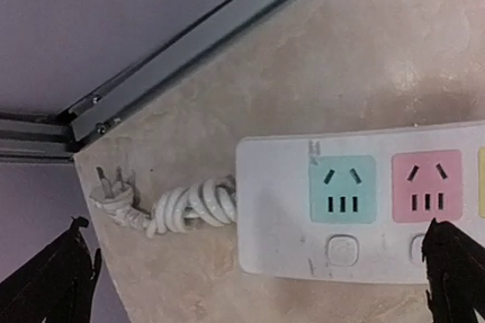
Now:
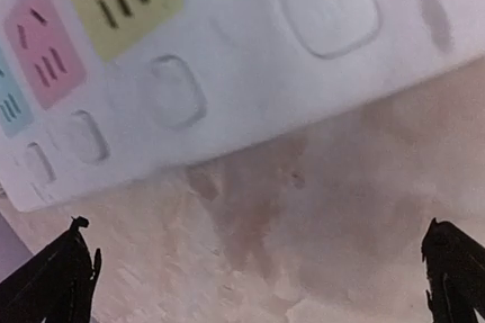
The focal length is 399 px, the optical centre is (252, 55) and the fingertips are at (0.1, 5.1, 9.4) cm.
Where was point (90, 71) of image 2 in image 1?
[464, 216]
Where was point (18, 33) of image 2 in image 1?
[412, 170]
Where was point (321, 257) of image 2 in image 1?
out of view
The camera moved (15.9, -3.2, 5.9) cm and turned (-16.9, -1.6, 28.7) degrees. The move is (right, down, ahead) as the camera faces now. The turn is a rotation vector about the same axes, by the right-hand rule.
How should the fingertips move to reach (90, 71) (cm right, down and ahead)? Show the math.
In image 1: (464, 216)
Lens distortion: too large to triangulate
Depth ≈ 10.1 cm
Right of the camera ≈ -4.3 cm
Down from the camera ≈ 0.4 cm
Offset = (right, down, depth) - fingertips = (-4.3, 0.4, 10.1) - (0.1, 5.1, 9.4) = (-4.4, -4.7, 0.7) cm
Would the fingertips close on that exact spot? no
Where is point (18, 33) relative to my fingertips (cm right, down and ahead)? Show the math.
In image 1: (412, 170)
Lens distortion: too large to triangulate
Depth ≈ 11.4 cm
Right of the camera ≈ -7.6 cm
Down from the camera ≈ -0.7 cm
Offset = (right, down, depth) - fingertips = (-7.6, -0.7, 11.4) - (0.1, 5.1, 9.4) = (-7.7, -5.8, 2.0) cm
Would the fingertips close on that exact spot? no
